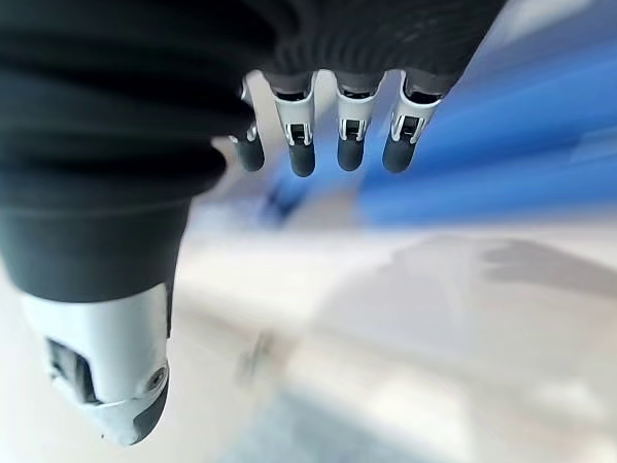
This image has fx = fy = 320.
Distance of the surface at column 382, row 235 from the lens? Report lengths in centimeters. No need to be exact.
28 cm from the camera.
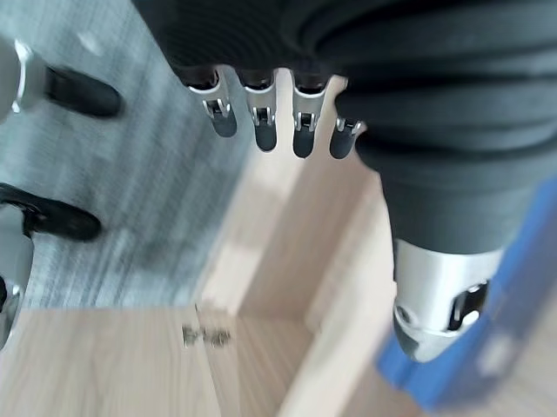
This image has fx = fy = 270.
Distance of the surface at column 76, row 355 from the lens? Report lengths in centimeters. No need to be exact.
44 cm from the camera.
